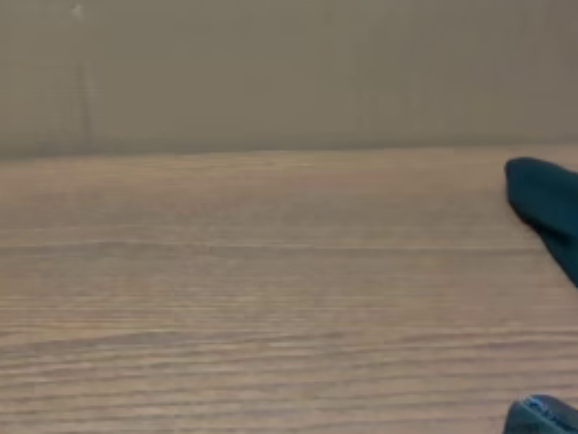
**Looking at this photo, what's the depth of the spot at pixel [55, 328]? Use millimeters.**
414 millimeters

**Looking at this photo, what's the depth of the spot at pixel [110, 365]? Use millimeters.**
386 millimeters

**Looking at this photo, what's the depth of the spot at pixel [42, 267]? Use millimeters.**
471 millimeters

**Looking at this photo, what's the depth of the spot at pixel [88, 177]? Use millimeters.**
595 millimeters

**Looking at this photo, what's the depth of the spot at pixel [334, 35]? Use millimeters.**
602 millimeters

**Looking at this photo, what's the depth of the spot at pixel [66, 428]? Use millimeters.**
344 millimeters

**Distance of the spot at pixel [177, 116] from the lens? Use millimeters.**
629 millimeters

